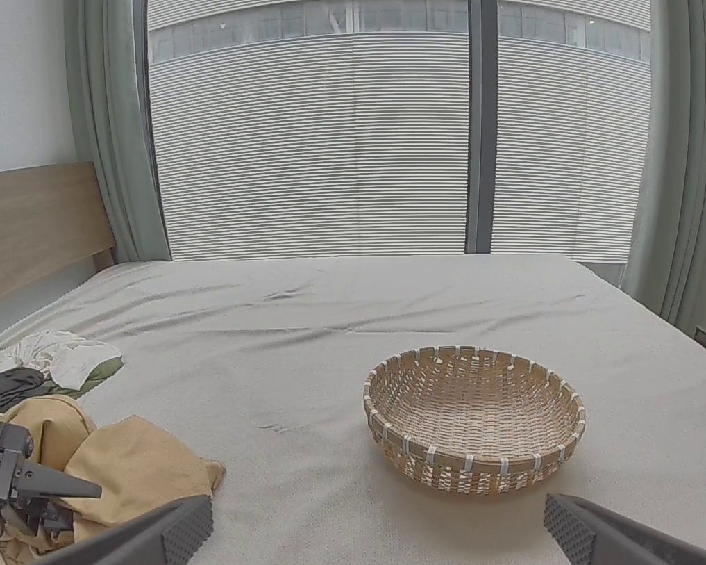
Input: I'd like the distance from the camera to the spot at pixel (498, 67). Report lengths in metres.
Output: roughly 1.2m
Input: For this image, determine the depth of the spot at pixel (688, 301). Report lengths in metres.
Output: roughly 1.2m
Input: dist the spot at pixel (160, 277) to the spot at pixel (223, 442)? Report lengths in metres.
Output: roughly 1.0m
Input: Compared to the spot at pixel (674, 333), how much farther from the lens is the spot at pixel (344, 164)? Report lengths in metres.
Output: roughly 0.8m
